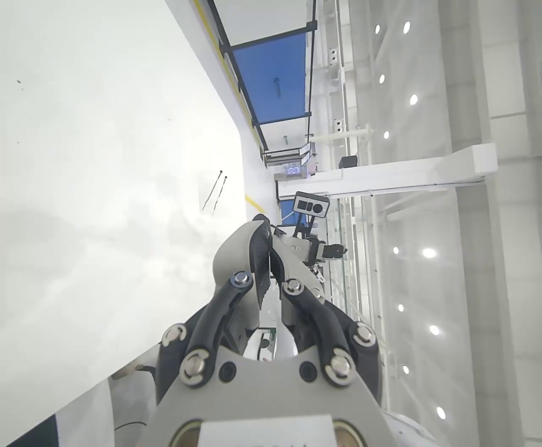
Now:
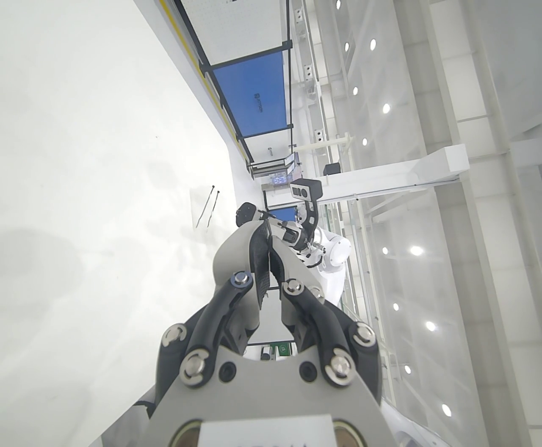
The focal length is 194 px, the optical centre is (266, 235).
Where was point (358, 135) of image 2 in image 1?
[380, 127]
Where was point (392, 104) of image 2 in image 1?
[420, 95]
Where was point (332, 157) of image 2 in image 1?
[349, 149]
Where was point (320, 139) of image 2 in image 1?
[339, 129]
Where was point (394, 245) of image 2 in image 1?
[405, 245]
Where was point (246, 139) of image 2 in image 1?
[262, 126]
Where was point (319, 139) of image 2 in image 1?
[338, 129]
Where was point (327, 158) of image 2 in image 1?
[345, 150]
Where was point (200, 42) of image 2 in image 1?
[222, 21]
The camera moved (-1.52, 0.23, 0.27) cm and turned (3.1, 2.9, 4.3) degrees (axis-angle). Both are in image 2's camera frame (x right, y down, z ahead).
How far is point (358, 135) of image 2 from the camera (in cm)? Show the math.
In image 1: (380, 127)
Lens distortion: small
With the camera's turn undone = (380, 127) rotated by (-3.1, -2.9, -4.3) degrees = (357, 136)
Disparity in x = 357 - 358 = -1 px, too small to triangulate
Estimated depth ≈ 425.0 cm
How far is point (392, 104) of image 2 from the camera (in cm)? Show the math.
In image 1: (420, 95)
Lens distortion: small
With the camera's turn undone = (420, 95) rotated by (-3.1, -2.9, -4.3) degrees = (390, 105)
Disparity in x = 390 - 392 = -2 px, too small to triangulate
Estimated depth ≈ 319.8 cm
